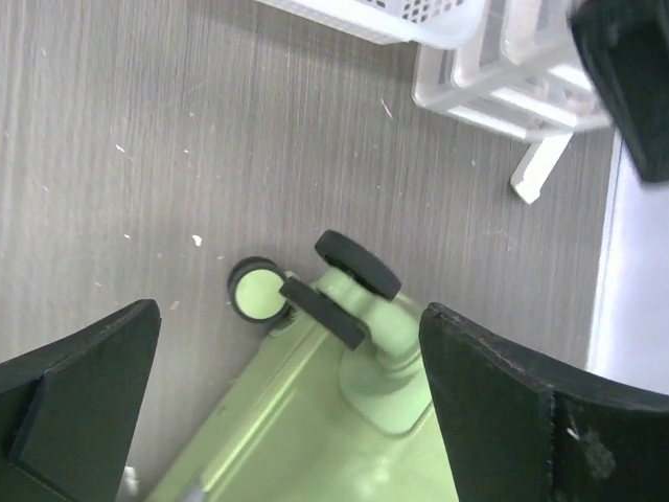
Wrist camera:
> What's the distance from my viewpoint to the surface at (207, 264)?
The surface at (207, 264) sits about 423 millimeters away.
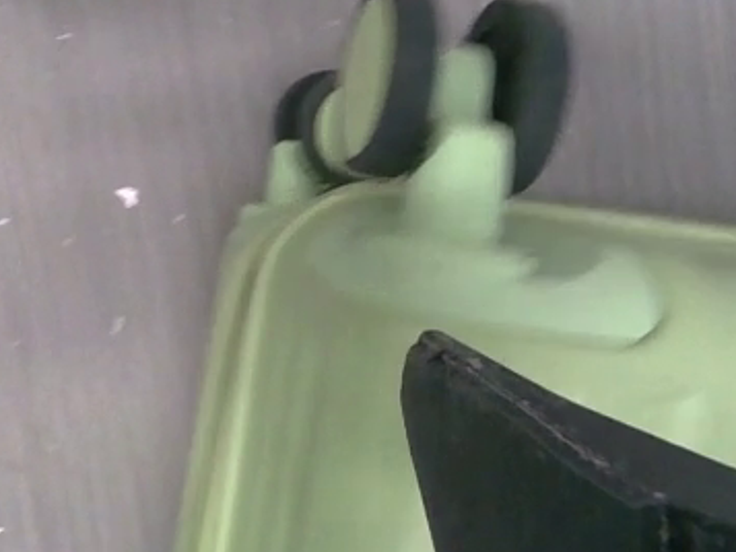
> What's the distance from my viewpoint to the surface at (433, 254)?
The surface at (433, 254) sits about 226 millimeters away.
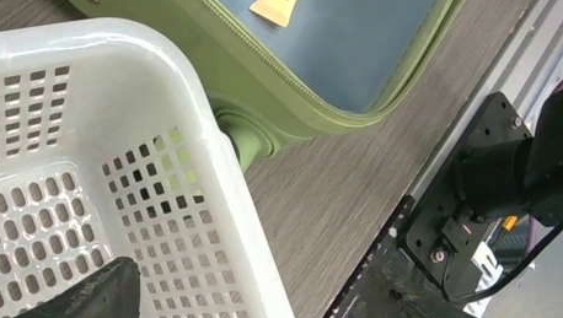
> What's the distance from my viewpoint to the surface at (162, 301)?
The surface at (162, 301) sits about 293 millimeters away.
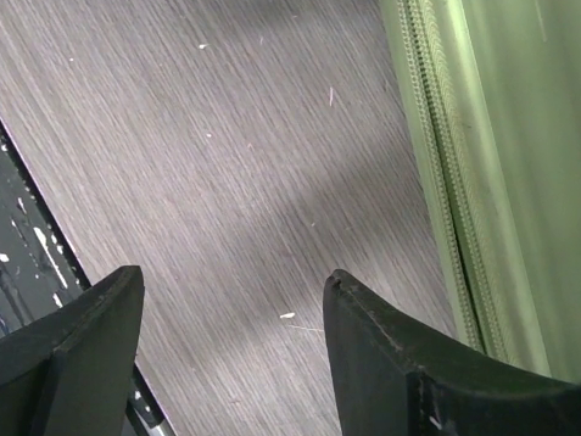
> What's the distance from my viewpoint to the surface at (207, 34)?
The surface at (207, 34) sits about 288 millimeters away.
